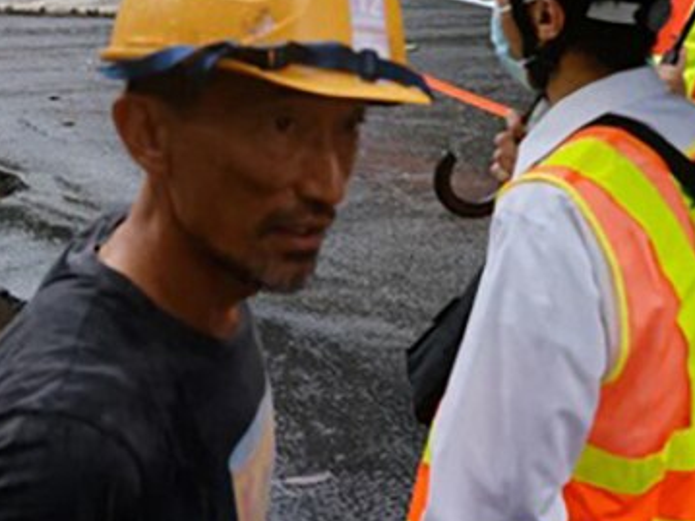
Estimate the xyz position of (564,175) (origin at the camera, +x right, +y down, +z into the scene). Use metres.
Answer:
(0.30, -0.12, 1.82)

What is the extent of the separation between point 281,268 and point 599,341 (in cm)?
62

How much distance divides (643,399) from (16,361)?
0.99 meters

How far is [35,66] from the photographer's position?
9703 mm

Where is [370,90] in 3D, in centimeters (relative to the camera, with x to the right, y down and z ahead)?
(2, -17, 124)

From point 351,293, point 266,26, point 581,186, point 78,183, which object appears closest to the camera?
point 266,26

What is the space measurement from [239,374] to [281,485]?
2397 mm

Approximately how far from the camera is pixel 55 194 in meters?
6.27

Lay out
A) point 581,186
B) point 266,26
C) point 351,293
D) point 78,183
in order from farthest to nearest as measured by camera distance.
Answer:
point 78,183, point 351,293, point 581,186, point 266,26

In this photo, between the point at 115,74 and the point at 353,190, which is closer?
the point at 115,74

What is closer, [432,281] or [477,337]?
[477,337]

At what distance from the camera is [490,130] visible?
756 cm

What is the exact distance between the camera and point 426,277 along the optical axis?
539 cm

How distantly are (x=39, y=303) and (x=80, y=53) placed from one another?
960 centimetres

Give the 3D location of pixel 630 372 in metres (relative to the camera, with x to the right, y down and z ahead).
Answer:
(0.38, 0.15, 1.83)

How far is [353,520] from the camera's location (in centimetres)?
356

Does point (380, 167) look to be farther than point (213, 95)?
Yes

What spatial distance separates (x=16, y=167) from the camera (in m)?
6.76

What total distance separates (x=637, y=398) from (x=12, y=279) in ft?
12.0

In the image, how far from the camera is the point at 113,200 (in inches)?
243

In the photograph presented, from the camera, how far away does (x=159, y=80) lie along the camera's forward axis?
122 cm

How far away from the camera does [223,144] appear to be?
124 cm

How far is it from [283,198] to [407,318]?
3.70m
